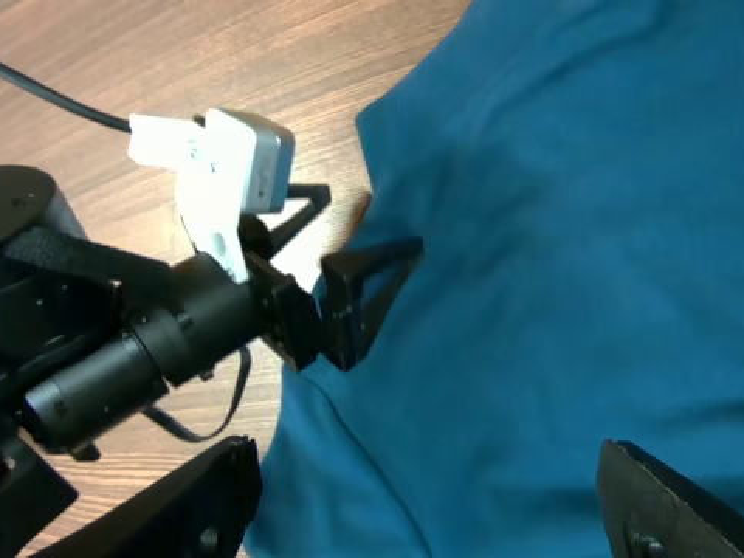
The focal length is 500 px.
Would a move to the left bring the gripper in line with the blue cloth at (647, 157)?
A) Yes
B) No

B

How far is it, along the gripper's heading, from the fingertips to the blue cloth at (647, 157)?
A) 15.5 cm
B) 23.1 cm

B

